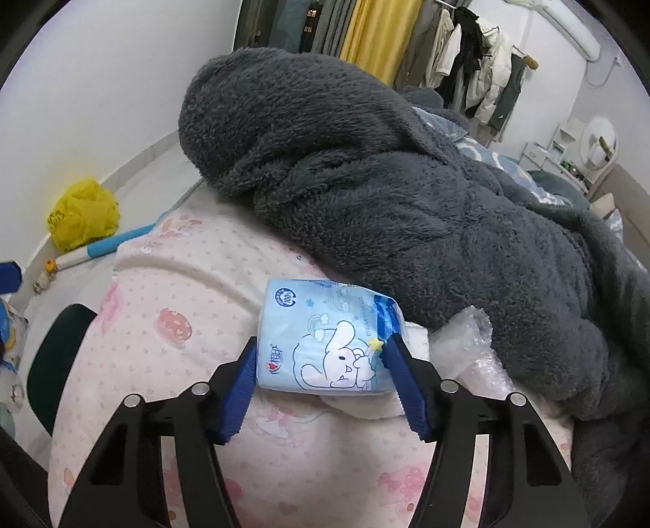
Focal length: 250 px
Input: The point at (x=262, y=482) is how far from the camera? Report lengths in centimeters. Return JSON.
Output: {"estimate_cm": 8.7}
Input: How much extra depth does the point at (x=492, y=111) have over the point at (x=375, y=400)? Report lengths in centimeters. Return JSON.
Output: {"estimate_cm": 108.5}
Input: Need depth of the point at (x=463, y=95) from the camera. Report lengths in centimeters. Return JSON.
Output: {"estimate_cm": 127.7}
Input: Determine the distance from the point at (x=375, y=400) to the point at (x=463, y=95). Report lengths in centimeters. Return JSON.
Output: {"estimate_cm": 207.5}
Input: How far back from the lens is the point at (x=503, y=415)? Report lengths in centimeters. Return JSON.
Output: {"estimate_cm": 5.7}
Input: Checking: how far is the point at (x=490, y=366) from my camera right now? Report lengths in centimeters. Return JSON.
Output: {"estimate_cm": 13.4}
